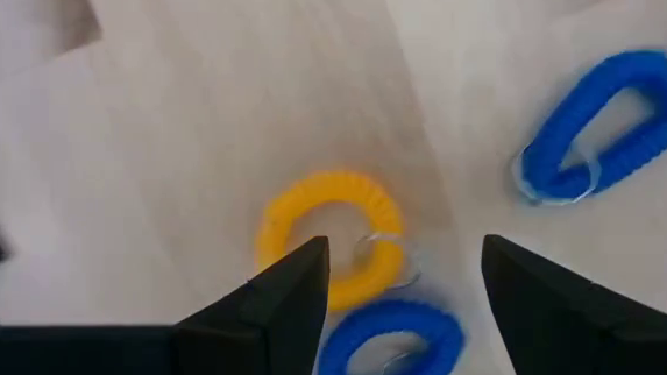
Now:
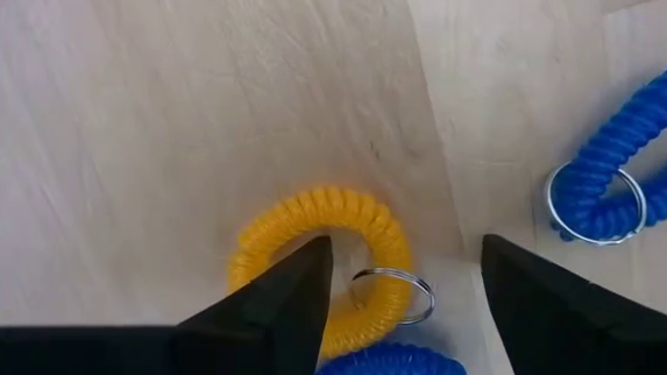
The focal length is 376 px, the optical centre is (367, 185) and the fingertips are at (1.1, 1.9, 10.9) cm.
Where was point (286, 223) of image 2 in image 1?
[302, 199]
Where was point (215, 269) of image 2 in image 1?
[246, 239]
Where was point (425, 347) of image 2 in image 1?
[425, 303]
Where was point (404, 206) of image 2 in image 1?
[399, 184]
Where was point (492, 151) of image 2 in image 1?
[468, 136]
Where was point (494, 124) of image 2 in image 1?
[468, 114]
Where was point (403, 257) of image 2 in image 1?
[397, 226]
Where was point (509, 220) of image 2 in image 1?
[486, 192]
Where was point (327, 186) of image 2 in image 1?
[336, 170]
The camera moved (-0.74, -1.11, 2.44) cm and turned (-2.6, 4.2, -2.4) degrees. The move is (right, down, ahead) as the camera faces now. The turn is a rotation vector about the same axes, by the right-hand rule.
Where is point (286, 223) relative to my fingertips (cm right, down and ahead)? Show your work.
Match in image 1: (302, 199)
Lens distortion: small
With the camera's turn undone = (302, 199) rotated by (2.6, -4.2, 2.4) degrees = (273, 179)
Disparity in y = 179 - 223 = -44 px
Pixels from centre = 179 - 185 = -6 px
Depth = (focal length × move down - pixels from centre × move ahead) / disparity = (376 × (-1.11) - (-6) × 2.44) / (-44) = (-417.36 - (-14.64)) / (-44) = -402.72 / (-44) = 9.2 cm
Right of the camera = (x - centre x) × depth / focal length = (286 - 367) × 9.2 / 376 = -2.0 cm
Down from the camera = (y - centre y) × depth / focal length = (223 - 185) × 9.2 / 376 = 0.9 cm
From the fingertips = (right, down, depth) - fingertips = (-2.0, 0.9, 9.2) - (1.1, 1.9, 10.9) = (-3.1, -1.0, -1.7) cm
If I closed now, would that point be between the fingertips? maybe
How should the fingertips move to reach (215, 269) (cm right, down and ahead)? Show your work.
Match in image 1: (246, 239)
Lens distortion: small
With the camera's turn undone = (246, 239) rotated by (2.6, -4.2, 2.4) degrees = (214, 217)
Disparity in y = 217 - 269 = -52 px
Pixels from centre = 217 - 185 = 32 px
Depth = (focal length × move down - pixels from centre × move ahead) / disparity = (376 × (-1.11) - 32 × 2.44) / (-52) = (-417.36 - 78.08) / (-52) = -495.44 / (-52) = 9.5 cm
Right of the camera = (x - centre x) × depth / focal length = (215 - 367) × 9.5 / 376 = -3.8 cm
Down from the camera = (y - centre y) × depth / focal length = (269 - 185) × 9.5 / 376 = 2.1 cm
From the fingertips = (right, down, depth) - fingertips = (-3.8, 2.1, 9.5) - (1.1, 1.9, 10.9) = (-4.9, 0.2, -1.4) cm
If I closed now, would that point be between the fingertips? maybe
